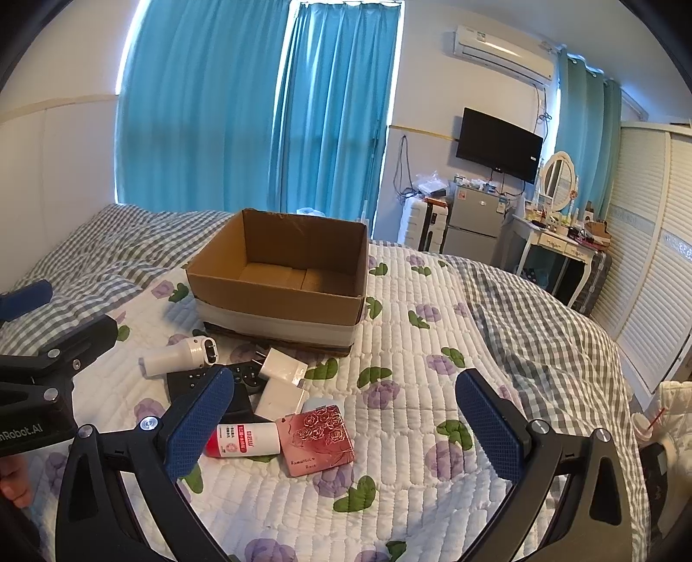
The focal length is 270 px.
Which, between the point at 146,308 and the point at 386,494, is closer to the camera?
the point at 386,494

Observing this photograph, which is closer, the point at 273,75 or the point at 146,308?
the point at 146,308

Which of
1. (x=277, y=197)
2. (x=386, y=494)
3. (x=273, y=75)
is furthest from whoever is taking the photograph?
(x=277, y=197)

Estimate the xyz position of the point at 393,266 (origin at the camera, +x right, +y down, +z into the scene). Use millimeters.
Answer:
(98, -48, 543)

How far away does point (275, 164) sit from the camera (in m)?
2.07

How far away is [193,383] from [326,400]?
0.535 ft

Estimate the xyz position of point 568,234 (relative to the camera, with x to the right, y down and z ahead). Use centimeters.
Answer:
(178.0, -44.5, 155.0)

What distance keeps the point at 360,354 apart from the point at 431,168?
6.468 ft

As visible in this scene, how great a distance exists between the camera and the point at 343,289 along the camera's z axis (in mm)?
465

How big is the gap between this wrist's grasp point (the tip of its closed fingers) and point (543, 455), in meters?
0.10

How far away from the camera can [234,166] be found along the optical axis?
60.60 inches

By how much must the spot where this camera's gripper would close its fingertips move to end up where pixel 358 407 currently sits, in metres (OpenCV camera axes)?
(0.013, 0.102, 0.164)

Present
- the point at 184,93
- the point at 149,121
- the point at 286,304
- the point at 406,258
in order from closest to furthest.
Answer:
the point at 286,304, the point at 406,258, the point at 149,121, the point at 184,93

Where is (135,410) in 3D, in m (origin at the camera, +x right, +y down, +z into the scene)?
(-0.233, 0.133, 0.203)

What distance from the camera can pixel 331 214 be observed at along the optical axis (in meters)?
2.27

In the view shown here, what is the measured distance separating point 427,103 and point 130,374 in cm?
230.7

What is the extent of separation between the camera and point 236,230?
1.355 feet

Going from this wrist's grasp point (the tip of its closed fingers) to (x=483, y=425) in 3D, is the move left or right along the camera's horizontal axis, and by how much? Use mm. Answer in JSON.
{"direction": "right", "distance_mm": 47}

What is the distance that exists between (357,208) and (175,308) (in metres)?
2.08

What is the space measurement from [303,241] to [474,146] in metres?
1.93

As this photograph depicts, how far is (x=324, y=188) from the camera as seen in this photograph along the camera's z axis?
2203 millimetres

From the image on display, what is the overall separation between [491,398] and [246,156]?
6.570 feet

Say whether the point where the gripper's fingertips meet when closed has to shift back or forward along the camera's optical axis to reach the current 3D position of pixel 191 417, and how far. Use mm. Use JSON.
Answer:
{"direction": "back", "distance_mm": 62}

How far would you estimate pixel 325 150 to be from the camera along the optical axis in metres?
2.05

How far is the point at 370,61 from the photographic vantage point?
5.298 feet

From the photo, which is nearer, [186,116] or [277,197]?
[186,116]

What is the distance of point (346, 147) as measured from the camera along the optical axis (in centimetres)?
201.3
